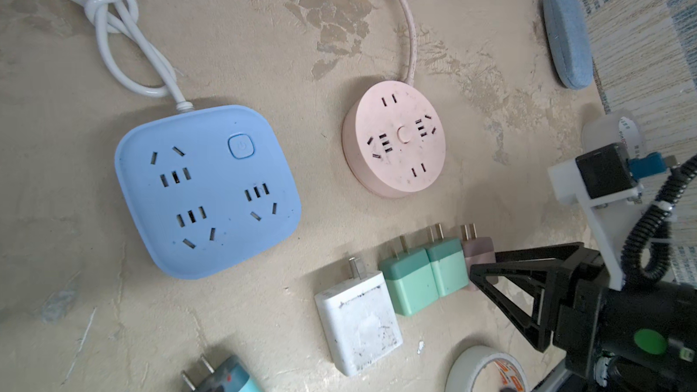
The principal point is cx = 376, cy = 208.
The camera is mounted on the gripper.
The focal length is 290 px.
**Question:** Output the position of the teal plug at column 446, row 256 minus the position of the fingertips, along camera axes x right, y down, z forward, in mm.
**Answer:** (80, -4, 179)

